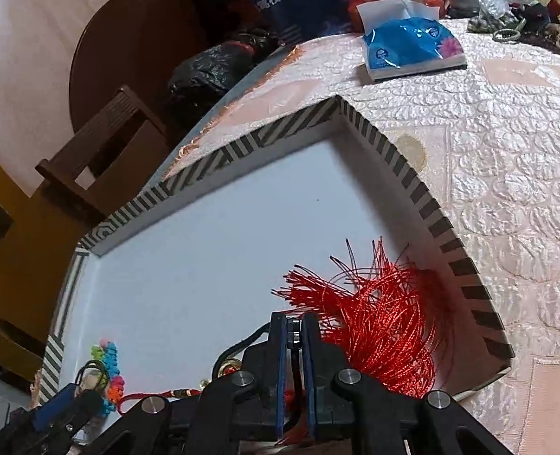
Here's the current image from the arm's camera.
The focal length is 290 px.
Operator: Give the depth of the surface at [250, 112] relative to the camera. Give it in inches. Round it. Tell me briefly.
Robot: In camera coordinates, the surface at [250, 112] has a depth of 16 in.
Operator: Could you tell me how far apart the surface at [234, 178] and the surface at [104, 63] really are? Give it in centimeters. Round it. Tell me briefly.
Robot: From the surface at [234, 178] to the surface at [104, 63] it is 94 cm.
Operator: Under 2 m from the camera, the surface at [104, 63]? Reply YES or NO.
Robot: YES.
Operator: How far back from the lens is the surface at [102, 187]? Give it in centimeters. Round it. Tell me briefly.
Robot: The estimated depth of the surface at [102, 187] from the camera is 63 cm.
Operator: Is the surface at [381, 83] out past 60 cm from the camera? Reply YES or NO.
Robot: NO.
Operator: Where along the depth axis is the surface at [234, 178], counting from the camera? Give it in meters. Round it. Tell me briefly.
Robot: From the lens, the surface at [234, 178] is about 0.27 m away.
